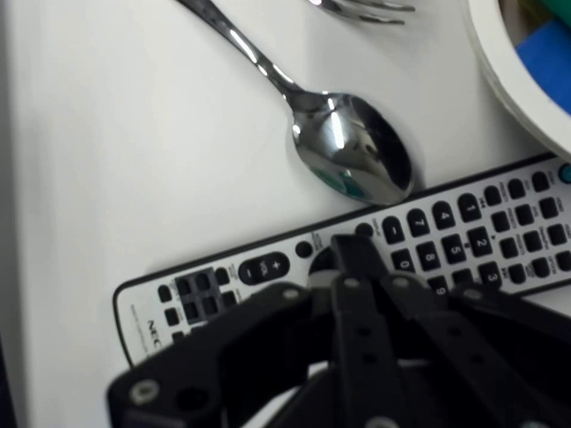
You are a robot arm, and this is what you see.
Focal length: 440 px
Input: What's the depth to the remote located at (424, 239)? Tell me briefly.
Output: Somewhere near 183 millimeters.
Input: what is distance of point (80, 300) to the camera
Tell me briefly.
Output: 213 millimeters from the camera.
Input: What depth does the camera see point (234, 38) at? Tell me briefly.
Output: It's 196 millimeters away.
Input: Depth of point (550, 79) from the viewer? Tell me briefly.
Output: Roughly 148 millimeters.
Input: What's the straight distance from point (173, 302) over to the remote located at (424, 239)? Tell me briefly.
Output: It comes to 111 millimeters.
